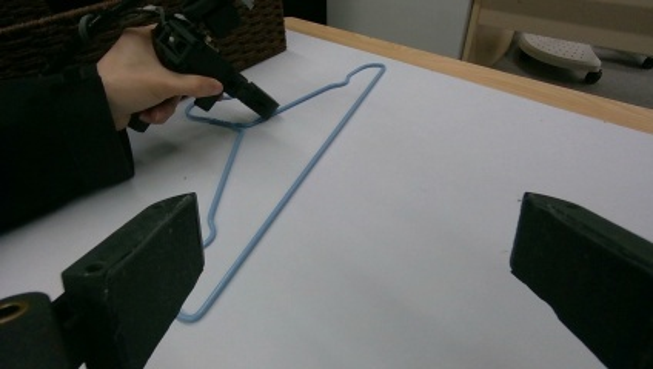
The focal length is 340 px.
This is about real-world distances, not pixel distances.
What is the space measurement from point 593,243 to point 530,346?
0.533ft

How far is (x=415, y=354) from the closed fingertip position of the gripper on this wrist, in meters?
0.132

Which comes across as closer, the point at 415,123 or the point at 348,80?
the point at 415,123

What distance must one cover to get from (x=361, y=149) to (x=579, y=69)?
170.6 cm

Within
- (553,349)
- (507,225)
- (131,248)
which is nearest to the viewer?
(131,248)

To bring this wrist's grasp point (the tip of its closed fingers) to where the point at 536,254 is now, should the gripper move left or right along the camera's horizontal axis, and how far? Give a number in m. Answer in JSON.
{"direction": "right", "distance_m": 0.045}

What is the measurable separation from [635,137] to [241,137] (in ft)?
1.301

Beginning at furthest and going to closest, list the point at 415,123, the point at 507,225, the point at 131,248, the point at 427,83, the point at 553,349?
the point at 427,83 > the point at 415,123 > the point at 507,225 > the point at 553,349 > the point at 131,248

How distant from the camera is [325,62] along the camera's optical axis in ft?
1.608

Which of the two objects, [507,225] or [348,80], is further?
[348,80]

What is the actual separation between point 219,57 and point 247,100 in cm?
5.8

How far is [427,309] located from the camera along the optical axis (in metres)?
0.214

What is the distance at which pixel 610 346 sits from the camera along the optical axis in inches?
2.70

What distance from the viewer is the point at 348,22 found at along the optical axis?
1672 mm

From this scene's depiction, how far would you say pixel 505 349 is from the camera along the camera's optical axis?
194mm

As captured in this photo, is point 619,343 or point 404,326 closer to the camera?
point 619,343

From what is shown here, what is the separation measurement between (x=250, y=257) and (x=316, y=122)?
18.3cm

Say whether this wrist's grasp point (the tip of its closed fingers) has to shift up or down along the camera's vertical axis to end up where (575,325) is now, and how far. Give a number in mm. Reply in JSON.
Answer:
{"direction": "down", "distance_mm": 26}

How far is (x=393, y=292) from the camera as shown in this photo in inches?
8.81

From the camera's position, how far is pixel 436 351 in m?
0.196

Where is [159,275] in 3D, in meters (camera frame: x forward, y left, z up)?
(0.071, 0.036, -0.020)

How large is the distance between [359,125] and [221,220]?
0.181m

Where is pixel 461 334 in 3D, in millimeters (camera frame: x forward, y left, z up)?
(202, -82, -91)

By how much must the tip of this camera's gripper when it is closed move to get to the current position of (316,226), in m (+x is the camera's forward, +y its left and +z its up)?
(0.157, 0.016, -0.028)

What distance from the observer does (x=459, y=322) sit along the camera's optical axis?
0.207 m

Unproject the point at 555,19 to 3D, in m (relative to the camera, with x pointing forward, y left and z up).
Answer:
(1.178, -0.813, 0.586)

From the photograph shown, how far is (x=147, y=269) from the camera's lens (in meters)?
0.067
